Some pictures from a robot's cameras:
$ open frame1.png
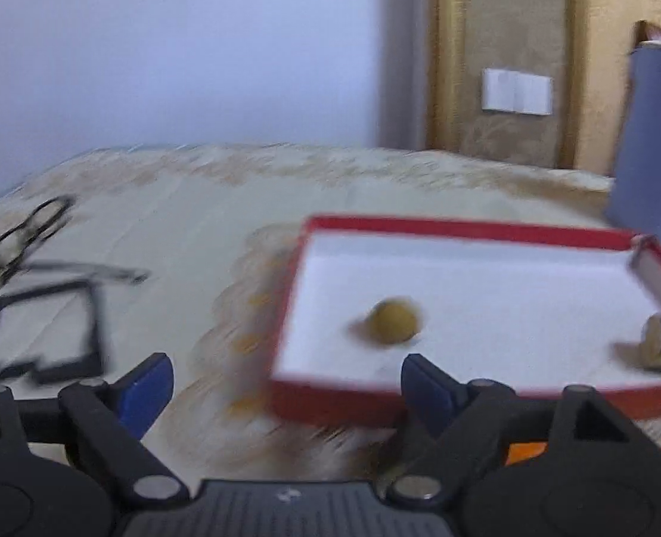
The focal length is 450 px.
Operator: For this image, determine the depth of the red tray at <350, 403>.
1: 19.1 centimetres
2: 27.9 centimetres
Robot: 1: 19.1 centimetres
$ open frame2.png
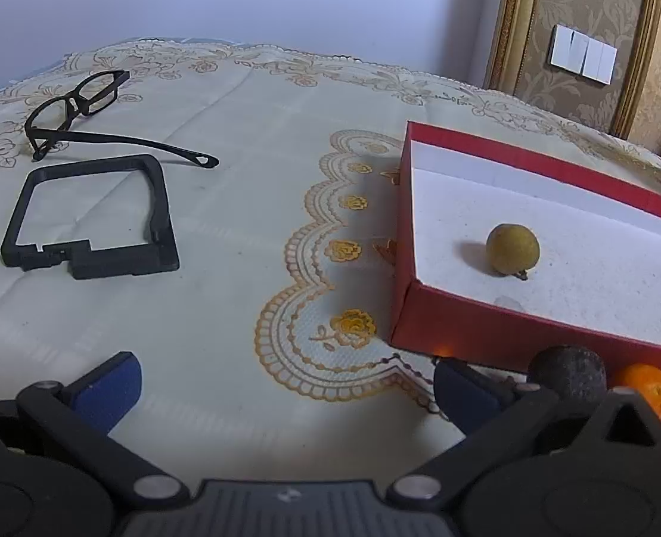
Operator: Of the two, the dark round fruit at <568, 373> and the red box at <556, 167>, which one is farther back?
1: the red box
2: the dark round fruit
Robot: 1: the red box
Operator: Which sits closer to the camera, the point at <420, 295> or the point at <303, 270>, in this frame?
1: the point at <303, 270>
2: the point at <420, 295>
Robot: 2: the point at <420, 295>
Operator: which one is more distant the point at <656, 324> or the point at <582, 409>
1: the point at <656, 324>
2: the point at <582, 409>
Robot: 1: the point at <656, 324>
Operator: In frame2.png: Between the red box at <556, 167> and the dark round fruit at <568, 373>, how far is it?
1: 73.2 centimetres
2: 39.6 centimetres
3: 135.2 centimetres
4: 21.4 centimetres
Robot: 4: 21.4 centimetres
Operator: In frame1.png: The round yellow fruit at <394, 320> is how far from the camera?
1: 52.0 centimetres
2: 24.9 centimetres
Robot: 2: 24.9 centimetres
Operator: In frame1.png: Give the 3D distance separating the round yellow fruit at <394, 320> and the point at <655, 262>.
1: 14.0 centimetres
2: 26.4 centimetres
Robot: 2: 26.4 centimetres
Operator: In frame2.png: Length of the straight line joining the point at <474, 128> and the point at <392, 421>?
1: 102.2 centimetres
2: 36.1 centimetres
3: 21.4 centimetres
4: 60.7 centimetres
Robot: 2: 36.1 centimetres
